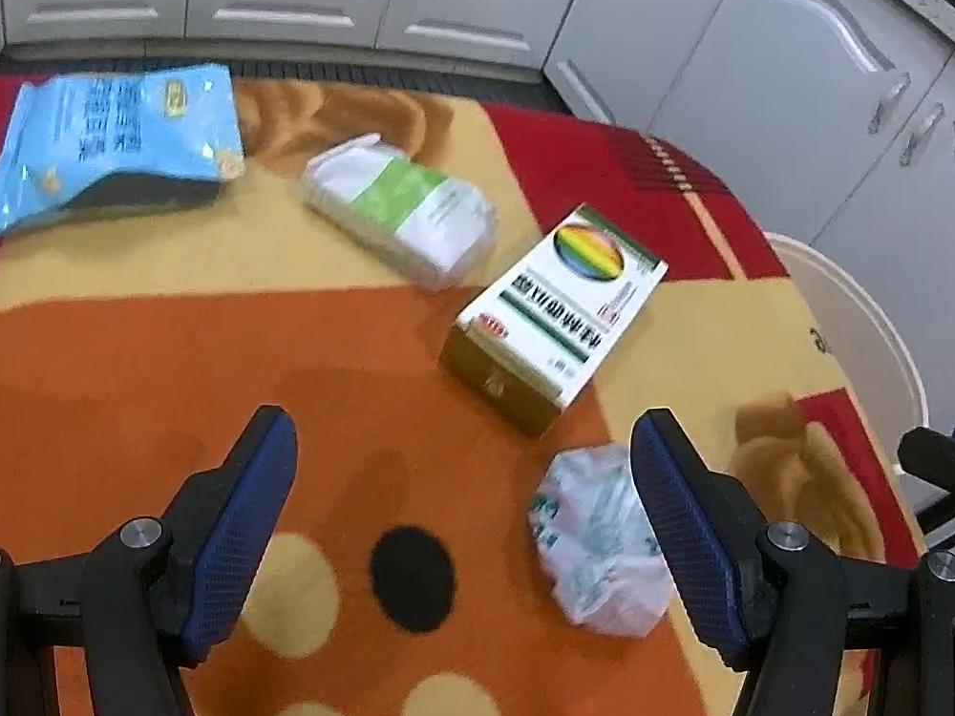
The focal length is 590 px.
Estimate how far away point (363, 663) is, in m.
0.141
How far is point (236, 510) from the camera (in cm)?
8.3
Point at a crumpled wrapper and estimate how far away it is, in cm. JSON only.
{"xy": [604, 554], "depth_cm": 15.7}
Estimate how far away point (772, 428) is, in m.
0.251
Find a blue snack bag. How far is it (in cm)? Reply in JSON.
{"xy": [108, 143], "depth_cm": 19.5}
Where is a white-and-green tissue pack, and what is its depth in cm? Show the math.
Location: (399, 210)
Opposite edges: (329, 150), (480, 262)
Apparent size = sqrt((480 - 329)^2 + (262 - 150)^2) = 188 px
Physical size ≈ 8.1 cm
Depth = focal length * physical size / apparent size = 590 * 8.1 / 188 = 25.4 cm
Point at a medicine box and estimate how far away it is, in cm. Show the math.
Location: (557, 320)
Opposite edges: (501, 276), (607, 355)
Apparent size = sqrt((607 - 501)^2 + (355 - 276)^2) = 132 px
Physical size ≈ 5.0 cm
Depth = focal length * physical size / apparent size = 590 * 5.0 / 132 = 22.3 cm
